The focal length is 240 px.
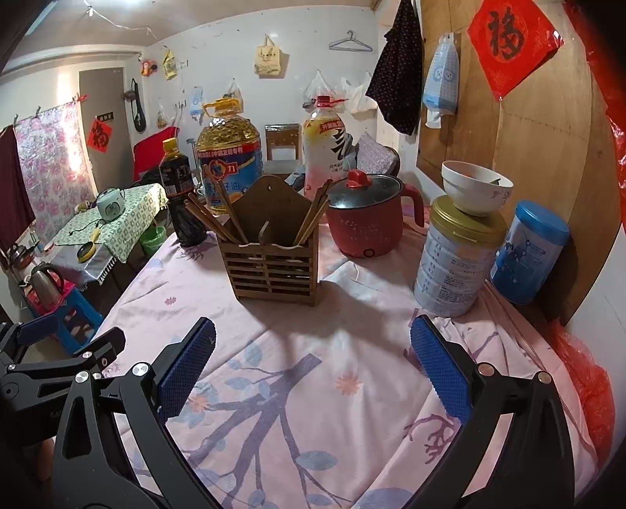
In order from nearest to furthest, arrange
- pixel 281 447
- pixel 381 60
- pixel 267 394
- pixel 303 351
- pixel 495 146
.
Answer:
1. pixel 281 447
2. pixel 267 394
3. pixel 303 351
4. pixel 495 146
5. pixel 381 60

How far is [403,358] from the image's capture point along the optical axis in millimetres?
301

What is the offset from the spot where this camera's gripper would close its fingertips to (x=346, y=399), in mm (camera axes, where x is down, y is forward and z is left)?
(149, 128, -40)

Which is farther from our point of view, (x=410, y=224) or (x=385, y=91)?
(x=385, y=91)

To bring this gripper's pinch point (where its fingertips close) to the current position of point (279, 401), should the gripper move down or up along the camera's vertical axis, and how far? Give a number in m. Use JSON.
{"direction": "down", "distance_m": 0.152}

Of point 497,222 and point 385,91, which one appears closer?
point 497,222

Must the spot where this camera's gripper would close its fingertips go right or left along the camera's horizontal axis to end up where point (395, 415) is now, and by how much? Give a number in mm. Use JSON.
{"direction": "right", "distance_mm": 99}

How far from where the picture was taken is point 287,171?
2221mm

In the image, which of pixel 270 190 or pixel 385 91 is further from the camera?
pixel 385 91

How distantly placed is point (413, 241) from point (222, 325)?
1.357ft

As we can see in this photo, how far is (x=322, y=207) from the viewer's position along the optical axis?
0.274 metres

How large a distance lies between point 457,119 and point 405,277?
680mm

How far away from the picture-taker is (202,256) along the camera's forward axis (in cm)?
50.8

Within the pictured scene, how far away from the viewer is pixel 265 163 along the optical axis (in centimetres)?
237.2

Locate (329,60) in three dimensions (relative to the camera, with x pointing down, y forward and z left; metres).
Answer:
(-1.864, 1.821, -0.156)

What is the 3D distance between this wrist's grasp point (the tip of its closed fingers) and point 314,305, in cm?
26.7

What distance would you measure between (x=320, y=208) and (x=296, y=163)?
7.370 ft

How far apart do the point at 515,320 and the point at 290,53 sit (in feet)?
8.599

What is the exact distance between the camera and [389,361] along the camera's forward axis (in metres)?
0.299

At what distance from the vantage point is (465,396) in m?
0.059

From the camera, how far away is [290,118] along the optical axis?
220.7 cm

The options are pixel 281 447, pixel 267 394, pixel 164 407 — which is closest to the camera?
pixel 164 407

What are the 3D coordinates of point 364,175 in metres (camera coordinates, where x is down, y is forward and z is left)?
(-0.142, 0.430, -0.095)

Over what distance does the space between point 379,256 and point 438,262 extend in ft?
0.524

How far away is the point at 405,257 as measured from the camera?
47.1 cm

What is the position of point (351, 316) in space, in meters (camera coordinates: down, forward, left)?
(0.104, 0.369, -0.060)

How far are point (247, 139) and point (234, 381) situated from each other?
495mm
